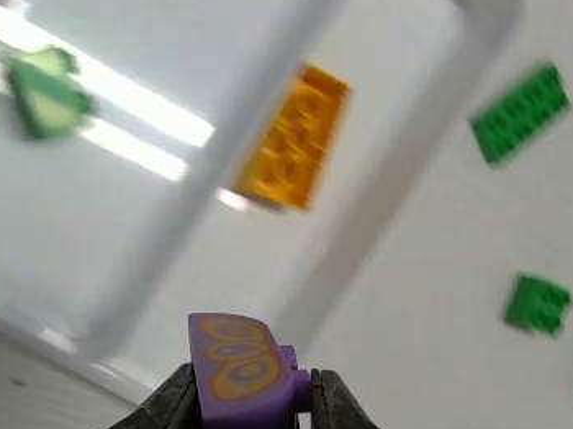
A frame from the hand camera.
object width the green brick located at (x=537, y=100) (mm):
30
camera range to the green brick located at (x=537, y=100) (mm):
371
